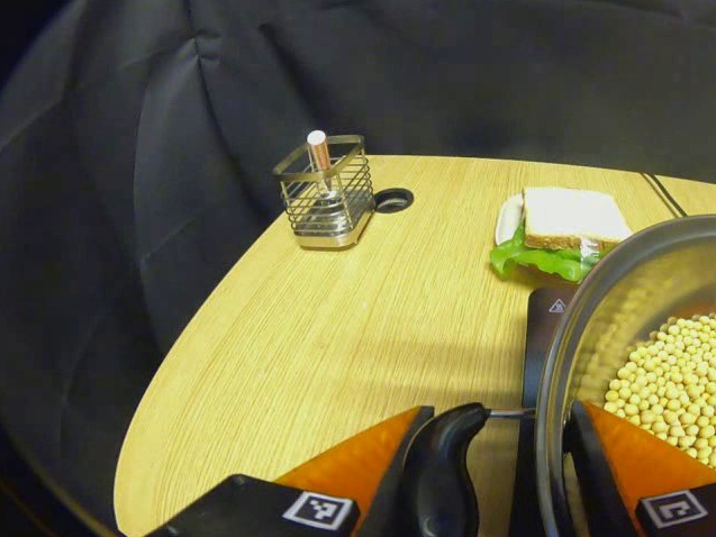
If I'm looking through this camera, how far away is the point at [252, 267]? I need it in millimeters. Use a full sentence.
From the lens, the point at [252, 267] is about 478 mm away.
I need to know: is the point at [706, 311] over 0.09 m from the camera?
yes
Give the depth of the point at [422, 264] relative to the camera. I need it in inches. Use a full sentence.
The camera sees the point at [422, 264] at a depth of 16.0 in.
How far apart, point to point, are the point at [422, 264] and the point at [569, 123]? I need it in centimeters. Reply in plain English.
Straight-line distance, the point at [422, 264] to the point at [569, 123]: 34.6 cm.
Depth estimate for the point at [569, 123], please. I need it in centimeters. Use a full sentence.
The estimated depth of the point at [569, 123] from the camera is 43.8 cm.
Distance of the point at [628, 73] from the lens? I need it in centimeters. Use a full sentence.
Looking through the camera, the point at [628, 73] is about 32.9 cm away.
